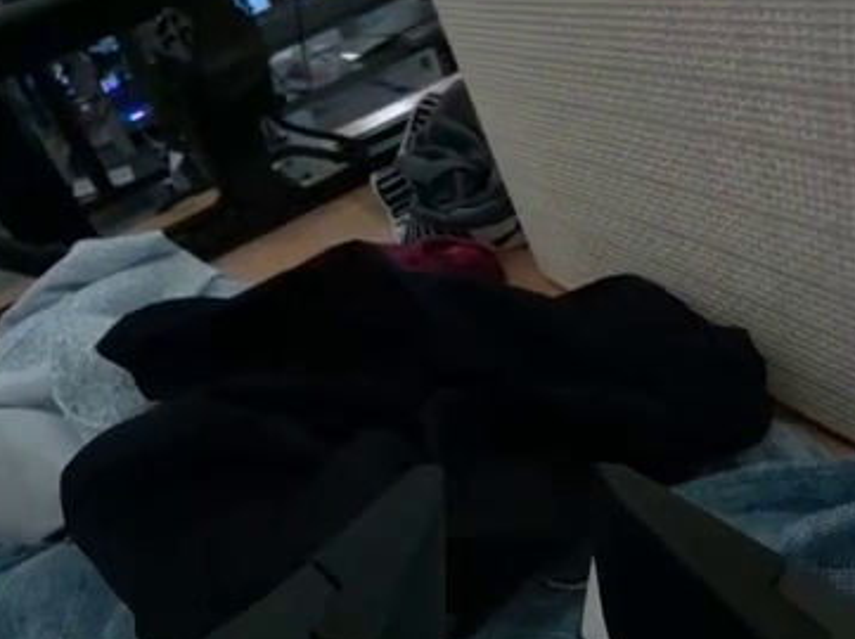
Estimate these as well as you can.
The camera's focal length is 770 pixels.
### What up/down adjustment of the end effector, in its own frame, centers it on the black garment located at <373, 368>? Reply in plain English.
The up/down move of the end effector in its own frame that lines it up with the black garment located at <373, 368> is 2.4 cm down.

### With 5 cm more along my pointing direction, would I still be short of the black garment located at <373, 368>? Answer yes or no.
yes

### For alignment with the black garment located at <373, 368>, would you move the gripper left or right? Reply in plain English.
Compared with the jaws, the black garment located at <373, 368> is off to the left.

